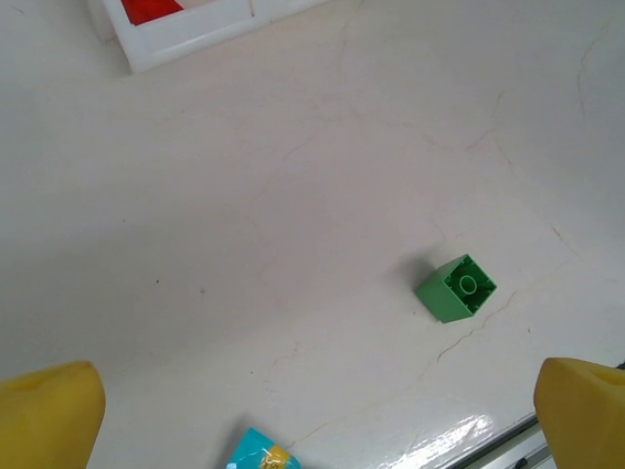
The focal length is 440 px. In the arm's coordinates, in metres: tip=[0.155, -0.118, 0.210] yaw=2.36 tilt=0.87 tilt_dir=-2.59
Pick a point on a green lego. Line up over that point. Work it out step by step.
Green lego: pixel (458, 287)
Going straight down, the gripper lands at: (231, 394)
Gap right in the image ≈ 0.145 m
Gap up in the image ≈ 0.067 m
Image right, in the arm's axes = (cos(yaw), sin(yaw)) = (cos(2.36), sin(2.36)) = (-0.710, 0.704)
Image up, in the arm's axes = (-sin(yaw), cos(yaw)) = (-0.704, -0.710)
Move = gap right × image right + gap up × image up = 0.145 × (-0.710, 0.704) + 0.067 × (-0.704, -0.710) = (-0.150, 0.055) m
Goal = tip + move = (0.155, -0.118) + (-0.150, 0.055) = (0.005, -0.063) m
Distance to move = √((-0.150)² + 0.055²) = 0.160 m
Lined up before the move (within 0.02 m)? 0.160 ≥ 0.02, so no
